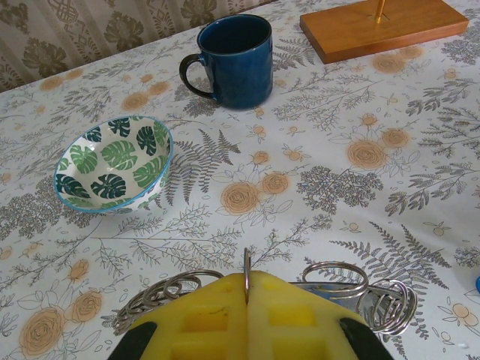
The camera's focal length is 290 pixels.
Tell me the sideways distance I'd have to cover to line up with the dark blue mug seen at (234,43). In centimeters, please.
1.4 cm to the left
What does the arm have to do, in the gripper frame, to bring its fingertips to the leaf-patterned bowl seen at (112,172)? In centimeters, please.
15.4 cm to the left, 6.7 cm down and 23.9 cm forward
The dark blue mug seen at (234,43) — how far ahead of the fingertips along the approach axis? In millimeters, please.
354 mm
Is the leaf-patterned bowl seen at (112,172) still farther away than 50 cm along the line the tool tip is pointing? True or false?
False
